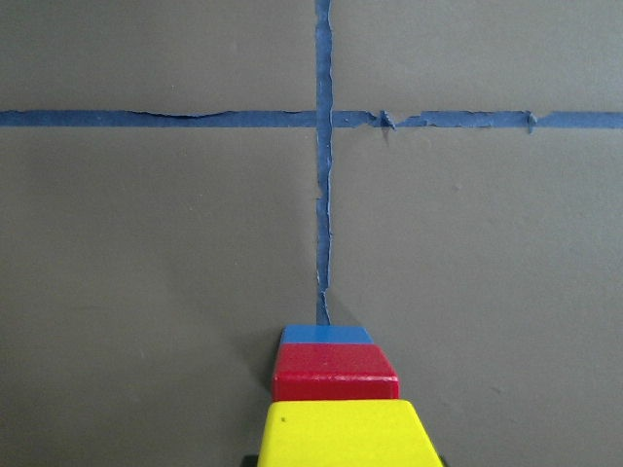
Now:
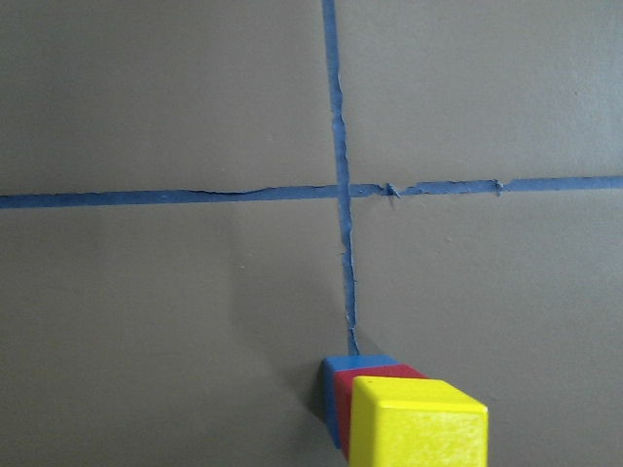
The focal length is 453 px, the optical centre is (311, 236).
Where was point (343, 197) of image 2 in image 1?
[323, 127]
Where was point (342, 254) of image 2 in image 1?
[316, 199]
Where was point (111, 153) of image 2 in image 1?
[37, 61]
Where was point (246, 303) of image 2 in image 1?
[196, 253]
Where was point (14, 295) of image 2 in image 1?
out of view
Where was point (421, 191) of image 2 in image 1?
[427, 122]
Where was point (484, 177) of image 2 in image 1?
[512, 107]
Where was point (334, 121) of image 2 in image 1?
[318, 26]
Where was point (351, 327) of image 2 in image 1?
[322, 290]
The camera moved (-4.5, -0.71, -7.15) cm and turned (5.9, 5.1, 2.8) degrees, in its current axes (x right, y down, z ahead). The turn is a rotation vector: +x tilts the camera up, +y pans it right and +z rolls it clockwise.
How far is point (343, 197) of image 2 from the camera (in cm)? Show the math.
Match in image 1: (323, 127)
Lens distortion: small
Without the rotation = (323, 127) rotated by (-5.9, -5.1, -2.8) degrees = (279, 176)
Disparity in x = 279 - 343 = -64 px
Pixels from centre = 279 - 311 = -32 px
Depth = (focal length * move right - pixels from centre * move ahead) / disparity = (453 * (-4.5) - (-32) * (-7.15)) / (-64) = (-2038.5 - 228.8) / (-64) = -2267.3 / (-64) = 35.4 cm
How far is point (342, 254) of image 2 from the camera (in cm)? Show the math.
Match in image 1: (316, 199)
Lens distortion: small
Without the rotation = (316, 199) rotated by (-5.9, -5.1, -2.8) degrees = (275, 246)
Disparity in x = 275 - 342 = -67 px
Pixels from centre = 275 - 311 = -36 px
Depth = (focal length * move right - pixels from centre * move ahead) / disparity = (453 * (-4.5) - (-36) * (-7.15)) / (-67) = (-2038.5 - 257.4) / (-67) = -2295.9 / (-67) = 34.3 cm
